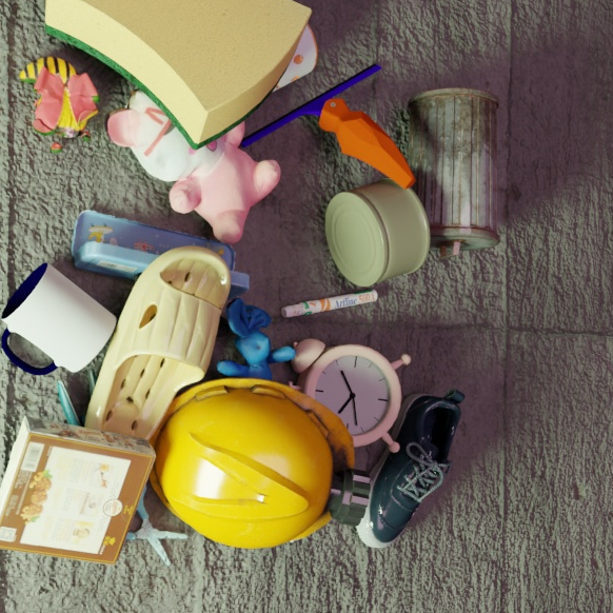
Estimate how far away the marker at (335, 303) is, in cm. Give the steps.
Edges: (280, 313), (378, 295)
Physical size parallel to the image plane ≈ 13.0 cm
Size in the image = sqrt((378 - 280)^2 + (313 - 295)^2) = 100 px
Focal length ≈ 970 px
Depth = focal length * physical size / size in the image = 970 * 13.0 / 100 = 126.1 cm
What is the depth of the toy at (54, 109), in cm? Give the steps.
Edges: (42, 56), (82, 136)
Physical size parallel to the image plane ≈ 10.0 cm
Size in the image = sqrt((82 - 42)^2 + (136 - 56)^2) = 89 px
Depth = focal length * physical size / size in the image = 970 * 10.0 / 89 = 109.0 cm
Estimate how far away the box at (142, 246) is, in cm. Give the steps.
Edges: (72, 236), (249, 280)
Physical size parallel to the image plane ≈ 21.4 cm
Size in the image = sqrt((249 - 72)^2 + (280 - 236)^2) = 182 px
Depth = focal length * physical size / size in the image = 970 * 21.4 / 182 = 114.1 cm
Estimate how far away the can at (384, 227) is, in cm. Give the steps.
Edges: (328, 247), (427, 218)
Physical size parallel to the image plane ≈ 13.3 cm
Size in the image = sqrt((427 - 328)^2 + (247 - 218)^2) = 103 px
Depth = focal length * physical size / size in the image = 970 * 13.3 / 103 = 125.3 cm
